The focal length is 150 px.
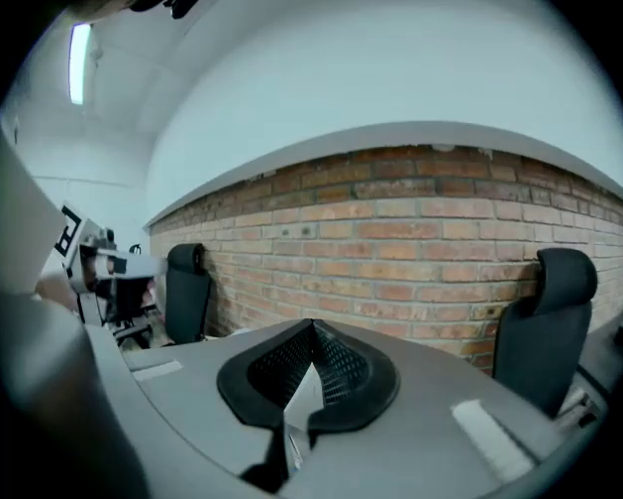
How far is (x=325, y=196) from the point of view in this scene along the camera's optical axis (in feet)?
1.512

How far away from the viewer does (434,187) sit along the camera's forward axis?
32.3 centimetres

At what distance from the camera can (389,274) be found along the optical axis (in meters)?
0.390

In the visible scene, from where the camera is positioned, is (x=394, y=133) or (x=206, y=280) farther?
(x=206, y=280)

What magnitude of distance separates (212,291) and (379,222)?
0.925 meters

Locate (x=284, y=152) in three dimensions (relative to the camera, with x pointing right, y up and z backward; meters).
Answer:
(-0.078, 0.282, -0.385)

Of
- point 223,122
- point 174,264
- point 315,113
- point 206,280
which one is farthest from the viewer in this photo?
point 174,264

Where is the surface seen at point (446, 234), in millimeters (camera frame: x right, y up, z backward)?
(360, 39, -319)

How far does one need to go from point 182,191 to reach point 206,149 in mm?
295

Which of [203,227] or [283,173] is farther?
[203,227]

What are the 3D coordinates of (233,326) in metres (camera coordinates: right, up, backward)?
(-0.422, -0.419, -0.704)

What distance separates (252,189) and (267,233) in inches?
8.58

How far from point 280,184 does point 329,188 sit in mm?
198

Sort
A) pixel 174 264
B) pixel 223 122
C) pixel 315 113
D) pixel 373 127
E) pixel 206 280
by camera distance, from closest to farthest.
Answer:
pixel 373 127, pixel 315 113, pixel 223 122, pixel 206 280, pixel 174 264

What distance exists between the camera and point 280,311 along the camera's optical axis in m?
0.555

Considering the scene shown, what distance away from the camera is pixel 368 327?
1.361 feet

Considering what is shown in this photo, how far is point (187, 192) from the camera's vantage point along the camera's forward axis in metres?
0.625

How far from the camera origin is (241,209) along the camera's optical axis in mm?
634

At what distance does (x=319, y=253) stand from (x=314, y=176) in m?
0.260

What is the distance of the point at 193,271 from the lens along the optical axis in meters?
0.701

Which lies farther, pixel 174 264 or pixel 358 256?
pixel 174 264

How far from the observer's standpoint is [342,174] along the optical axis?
43.2cm

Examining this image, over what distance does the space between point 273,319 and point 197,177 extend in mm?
748
